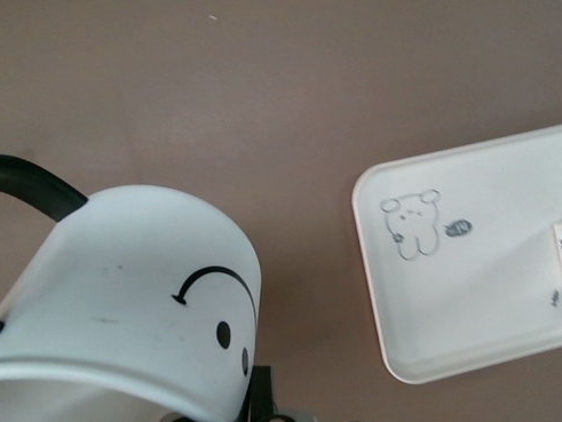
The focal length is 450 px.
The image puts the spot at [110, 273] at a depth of 0.122 meters.
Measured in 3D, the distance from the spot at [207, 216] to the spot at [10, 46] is 0.347 meters.
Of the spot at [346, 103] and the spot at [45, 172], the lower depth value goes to the spot at [45, 172].
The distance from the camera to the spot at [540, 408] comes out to 0.462 meters.
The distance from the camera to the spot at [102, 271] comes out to 0.123 meters.
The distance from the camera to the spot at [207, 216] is 0.155 meters.
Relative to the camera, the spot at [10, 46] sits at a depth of 0.387 meters.
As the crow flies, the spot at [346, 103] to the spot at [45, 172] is 0.329 meters.
